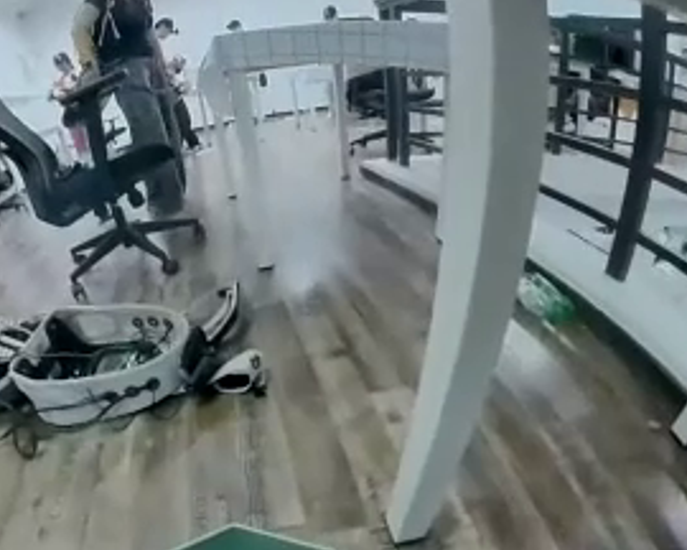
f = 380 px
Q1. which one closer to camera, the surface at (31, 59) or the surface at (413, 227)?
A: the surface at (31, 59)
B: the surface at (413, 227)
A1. B

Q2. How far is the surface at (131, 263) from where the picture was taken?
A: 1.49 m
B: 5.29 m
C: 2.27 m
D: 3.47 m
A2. A

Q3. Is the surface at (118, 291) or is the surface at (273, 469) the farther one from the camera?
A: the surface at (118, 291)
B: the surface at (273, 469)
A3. A

